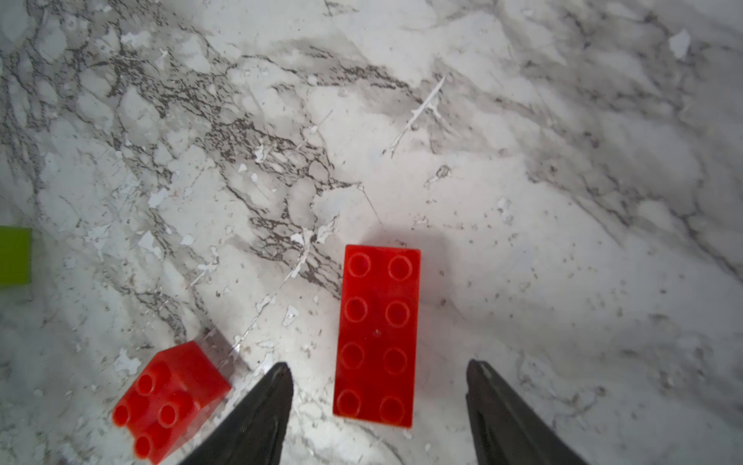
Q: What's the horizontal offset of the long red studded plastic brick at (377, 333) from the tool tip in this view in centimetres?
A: About 0.1cm right.
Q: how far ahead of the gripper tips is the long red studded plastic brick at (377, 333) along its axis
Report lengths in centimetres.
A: Close to 1.3cm.
